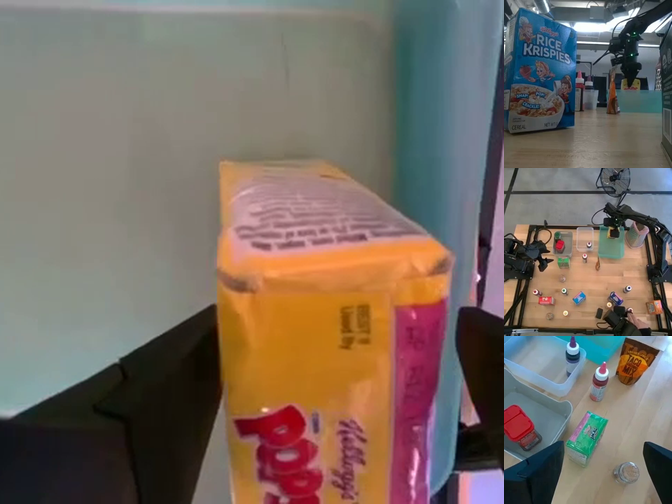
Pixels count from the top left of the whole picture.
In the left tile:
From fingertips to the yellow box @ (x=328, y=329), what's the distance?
The yellow box @ (x=328, y=329) is 1.5 in away.

